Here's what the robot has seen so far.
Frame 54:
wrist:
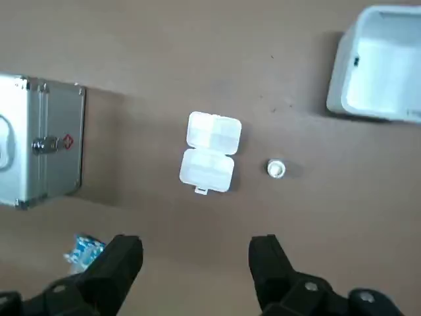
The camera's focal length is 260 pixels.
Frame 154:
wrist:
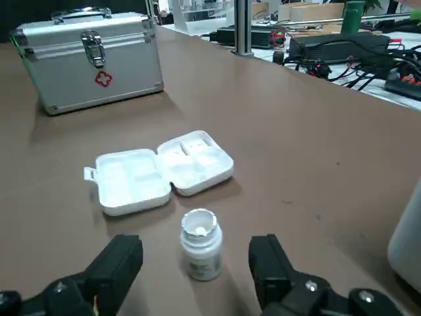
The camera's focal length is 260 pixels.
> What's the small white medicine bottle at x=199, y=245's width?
~0.03 meters
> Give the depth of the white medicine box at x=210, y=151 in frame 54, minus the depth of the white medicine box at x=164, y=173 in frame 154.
0.23 meters
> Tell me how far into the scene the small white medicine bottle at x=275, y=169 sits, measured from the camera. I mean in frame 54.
~0.49 meters
